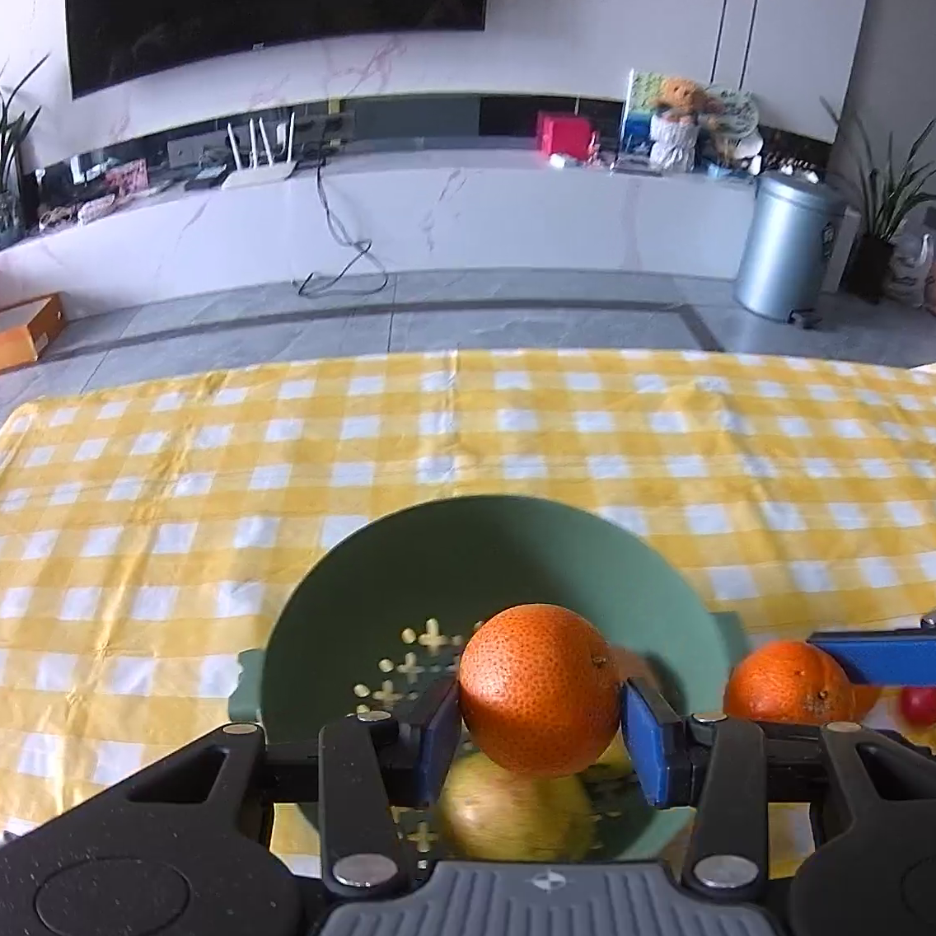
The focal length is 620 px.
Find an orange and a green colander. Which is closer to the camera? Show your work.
Orange: at (537, 677), depth ≈ 14.2 cm
Green colander: at (377, 621), depth ≈ 31.4 cm
Comparison: 14.2 < 31.4
Closer to the camera: orange
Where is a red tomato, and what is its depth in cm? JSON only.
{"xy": [922, 707], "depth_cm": 31.8}
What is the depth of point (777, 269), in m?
1.487
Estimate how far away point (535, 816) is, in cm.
22.2
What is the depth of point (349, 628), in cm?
29.8
